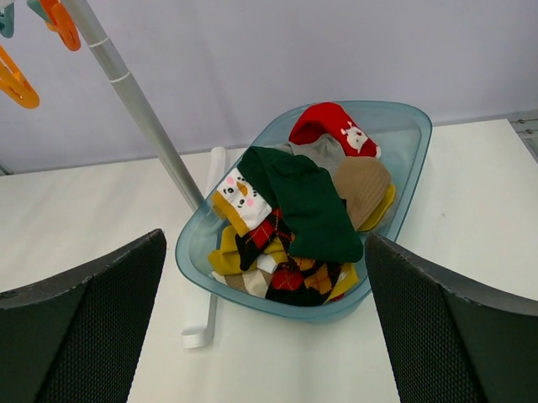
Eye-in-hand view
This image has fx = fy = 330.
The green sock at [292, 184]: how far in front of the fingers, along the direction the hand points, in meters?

0.158 m

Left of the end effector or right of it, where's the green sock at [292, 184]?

right

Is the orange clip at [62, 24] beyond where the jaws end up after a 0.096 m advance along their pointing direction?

yes

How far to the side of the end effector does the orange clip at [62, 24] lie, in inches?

left: 7.1 in

